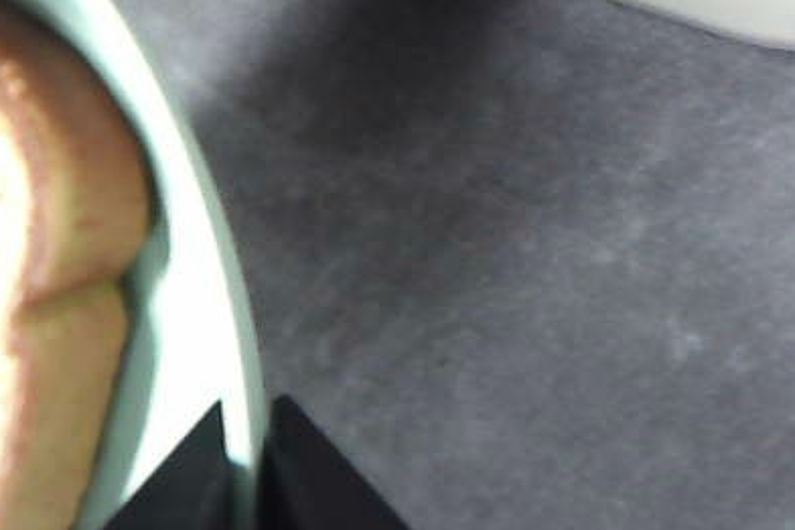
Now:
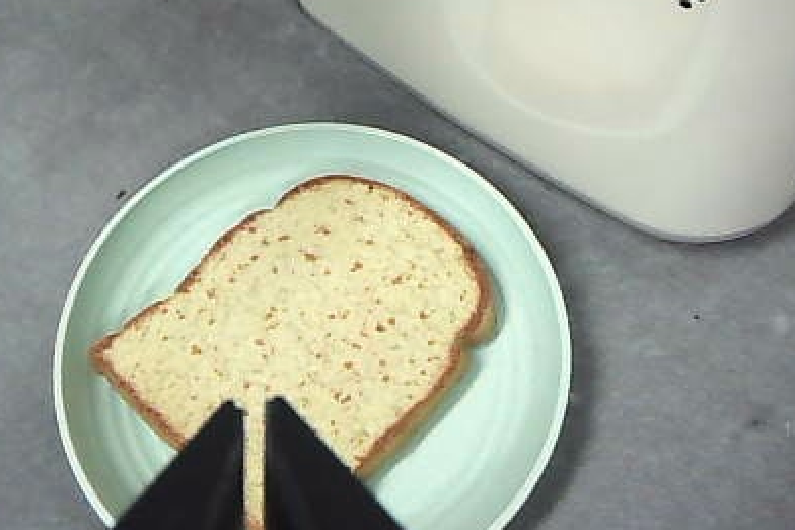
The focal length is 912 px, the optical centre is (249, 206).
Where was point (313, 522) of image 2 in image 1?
on the gripper
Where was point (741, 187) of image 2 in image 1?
out of view
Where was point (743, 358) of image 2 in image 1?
out of view
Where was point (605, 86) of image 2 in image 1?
out of view
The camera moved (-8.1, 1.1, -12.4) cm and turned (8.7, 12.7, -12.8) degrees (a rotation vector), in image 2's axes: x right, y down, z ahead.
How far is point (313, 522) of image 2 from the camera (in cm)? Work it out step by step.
Same point in image 1: it moves with the camera, so can't triangulate
Depth ≈ 8.6 cm
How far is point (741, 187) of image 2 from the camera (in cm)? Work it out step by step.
Same point in image 1: out of view, so can't triangulate
Depth ≈ 32.1 cm
